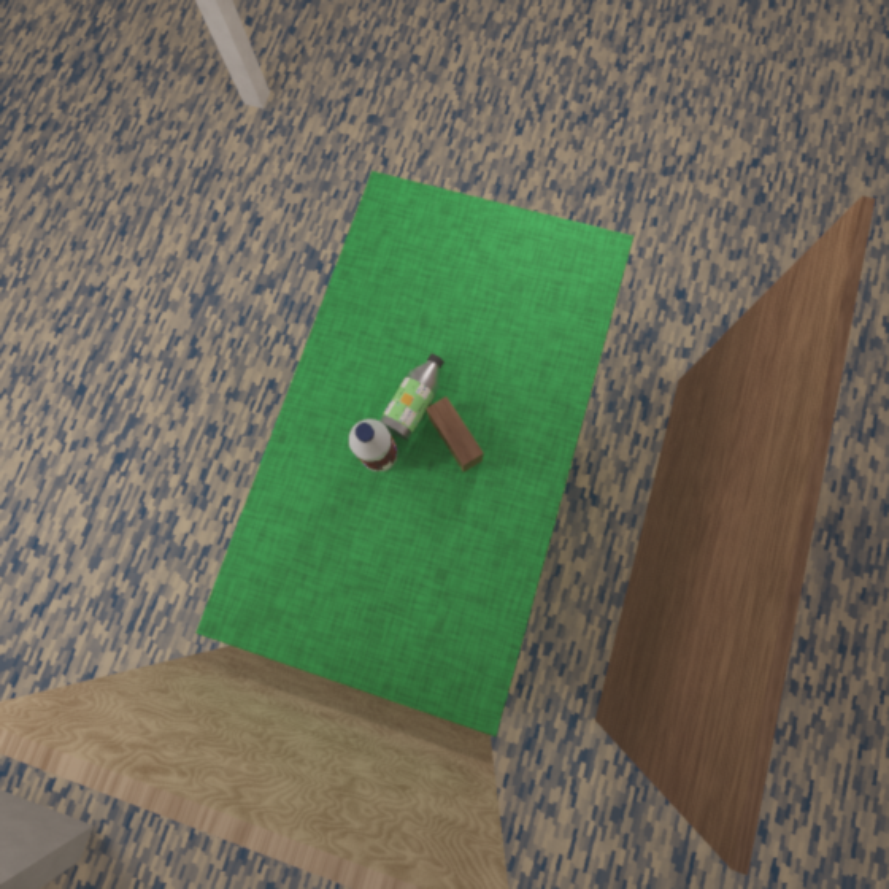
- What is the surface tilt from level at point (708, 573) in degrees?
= 90
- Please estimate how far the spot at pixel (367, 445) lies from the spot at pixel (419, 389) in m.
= 0.164
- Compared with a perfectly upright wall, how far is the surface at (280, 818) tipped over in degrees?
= 0
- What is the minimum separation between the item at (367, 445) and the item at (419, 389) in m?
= 0.010
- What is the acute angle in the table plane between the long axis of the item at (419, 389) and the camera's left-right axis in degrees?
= 60
